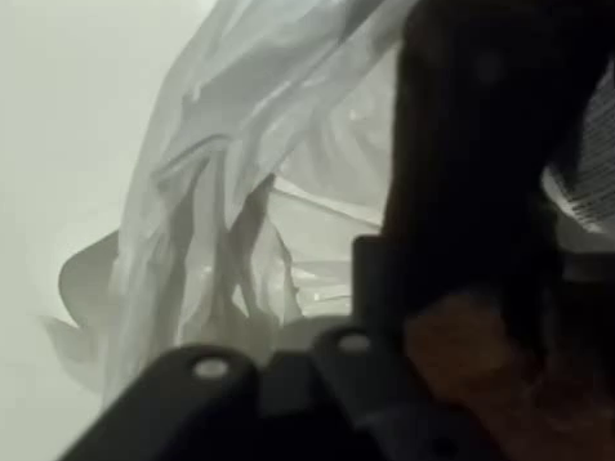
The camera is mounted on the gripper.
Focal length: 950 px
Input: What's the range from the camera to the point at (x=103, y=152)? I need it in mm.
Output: 273 millimetres
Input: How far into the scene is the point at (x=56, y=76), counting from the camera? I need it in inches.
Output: 10.3 inches
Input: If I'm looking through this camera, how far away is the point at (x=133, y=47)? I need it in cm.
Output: 25.4 centimetres
